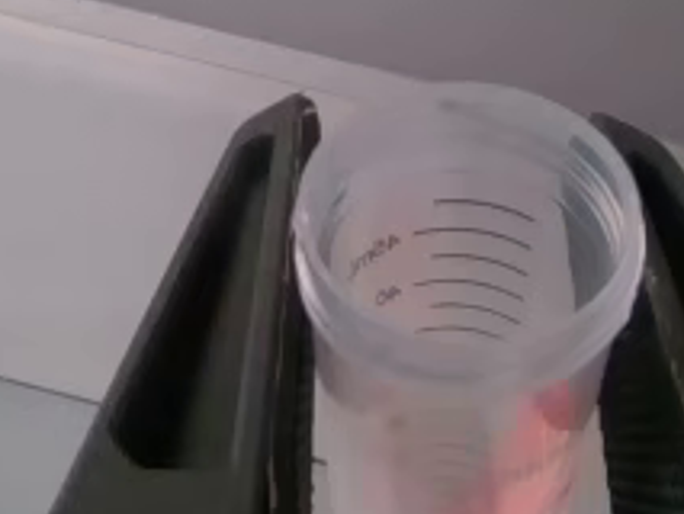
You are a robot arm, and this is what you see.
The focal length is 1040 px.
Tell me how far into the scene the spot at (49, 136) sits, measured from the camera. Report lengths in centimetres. 90.2 cm
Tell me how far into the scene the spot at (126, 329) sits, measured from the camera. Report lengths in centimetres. 104.4 cm
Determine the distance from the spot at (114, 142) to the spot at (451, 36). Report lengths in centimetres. 36.8 cm
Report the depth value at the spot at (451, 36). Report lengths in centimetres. 104.9 cm
